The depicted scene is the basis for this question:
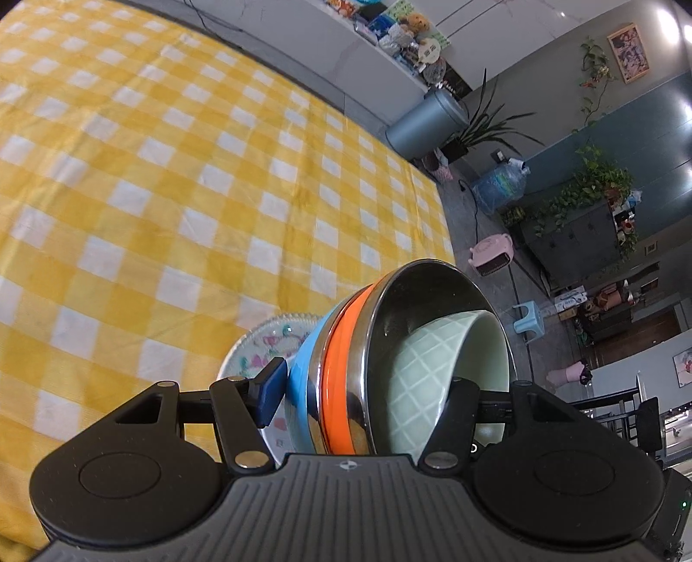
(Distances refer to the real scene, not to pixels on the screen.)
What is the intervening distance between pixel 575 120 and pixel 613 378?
3.155 m

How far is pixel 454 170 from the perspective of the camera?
6.788 feet

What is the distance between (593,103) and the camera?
145.7 cm

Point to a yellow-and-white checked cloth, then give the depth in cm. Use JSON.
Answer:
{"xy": [182, 182], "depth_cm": 23.7}

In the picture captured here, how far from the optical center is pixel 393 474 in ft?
0.181

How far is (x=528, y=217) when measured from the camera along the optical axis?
2430 mm

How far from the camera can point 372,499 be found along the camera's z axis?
4.8 cm

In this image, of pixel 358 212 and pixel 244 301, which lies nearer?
pixel 244 301

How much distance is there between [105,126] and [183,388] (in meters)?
0.232

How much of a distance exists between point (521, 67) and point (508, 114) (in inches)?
13.83

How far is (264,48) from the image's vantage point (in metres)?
1.148

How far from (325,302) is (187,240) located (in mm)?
135

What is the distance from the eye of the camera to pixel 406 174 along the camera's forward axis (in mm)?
529

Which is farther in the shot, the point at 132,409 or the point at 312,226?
the point at 312,226

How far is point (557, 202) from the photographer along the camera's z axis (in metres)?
2.172

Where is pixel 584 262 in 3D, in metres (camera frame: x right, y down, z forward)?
(2.400, -0.263, 2.604)

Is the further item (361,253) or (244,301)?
(361,253)

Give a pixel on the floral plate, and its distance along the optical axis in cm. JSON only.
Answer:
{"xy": [264, 342], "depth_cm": 22.2}

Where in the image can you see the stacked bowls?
(346, 372)

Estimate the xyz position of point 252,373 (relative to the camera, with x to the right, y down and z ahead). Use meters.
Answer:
(-0.064, 0.058, 0.208)
